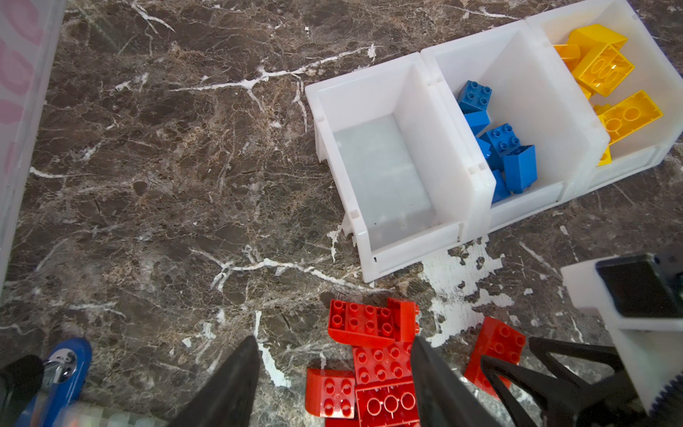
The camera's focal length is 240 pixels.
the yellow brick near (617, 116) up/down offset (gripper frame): Up: 5.9 centimeters
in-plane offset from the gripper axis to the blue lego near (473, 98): Right: 16.9 centimeters; up: 7.3 centimeters
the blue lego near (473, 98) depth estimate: 28.8 centimeters
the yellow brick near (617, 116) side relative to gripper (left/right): Right
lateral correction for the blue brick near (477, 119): Right: 16.4 centimeters
